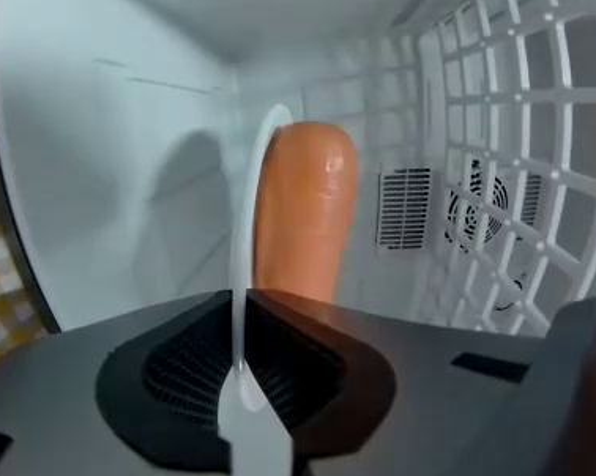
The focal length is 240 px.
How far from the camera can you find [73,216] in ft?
0.207

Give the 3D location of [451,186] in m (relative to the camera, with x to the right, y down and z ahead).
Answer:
(0.144, -0.040, 0.209)

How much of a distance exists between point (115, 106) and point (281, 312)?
4.31 inches

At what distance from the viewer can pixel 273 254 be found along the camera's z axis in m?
0.115

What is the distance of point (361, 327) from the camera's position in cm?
8.0

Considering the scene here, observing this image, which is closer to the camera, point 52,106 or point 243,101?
point 52,106

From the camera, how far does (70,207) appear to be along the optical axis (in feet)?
0.200

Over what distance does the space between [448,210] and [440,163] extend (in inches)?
1.78

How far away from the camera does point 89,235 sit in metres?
0.072

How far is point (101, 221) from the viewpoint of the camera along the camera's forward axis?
0.077m

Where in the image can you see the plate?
(246, 245)

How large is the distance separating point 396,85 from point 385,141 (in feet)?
0.165

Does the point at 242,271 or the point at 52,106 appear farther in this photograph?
the point at 242,271

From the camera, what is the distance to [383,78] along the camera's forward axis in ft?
0.587

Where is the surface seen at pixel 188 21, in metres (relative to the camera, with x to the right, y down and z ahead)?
(-0.063, -0.134, 0.097)

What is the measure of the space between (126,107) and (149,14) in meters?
0.057

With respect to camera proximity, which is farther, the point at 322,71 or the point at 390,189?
the point at 390,189

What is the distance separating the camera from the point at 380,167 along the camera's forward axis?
0.689 feet
